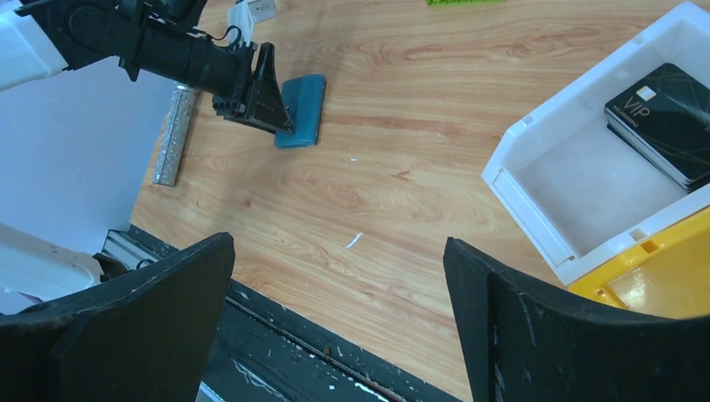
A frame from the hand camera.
Comparing the spot at column 47, row 286 with the spot at column 681, row 49, the object at greater depth is the spot at column 47, row 286.
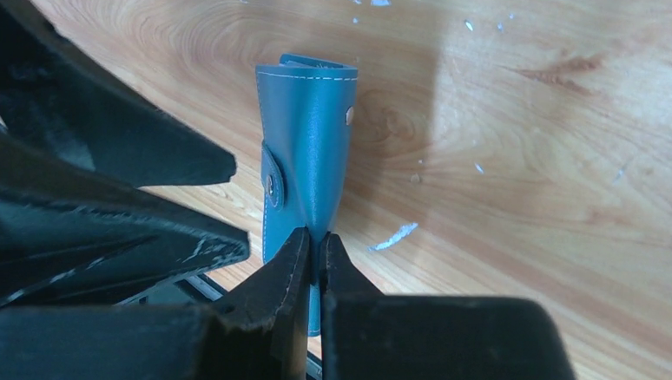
Comparing the spot at column 182, row 217 with the spot at column 291, row 189, the object at greater depth is the spot at column 291, row 189.
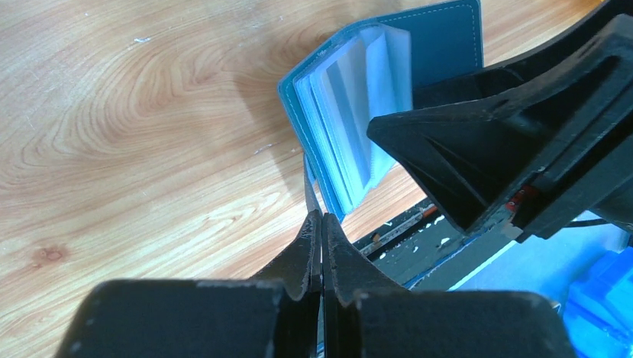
Comparing the spot at column 13, row 301 with the spot at column 47, row 12, the object at greater depth is the spot at column 13, row 301.
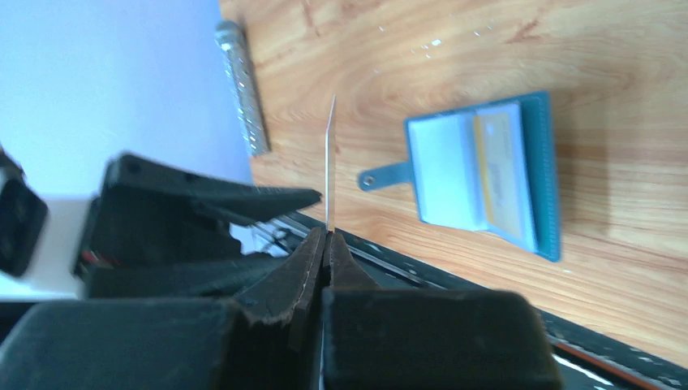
Comparing the spot at column 640, row 93 with the spot at column 346, row 201, the object at greater depth is the spot at column 346, row 201.
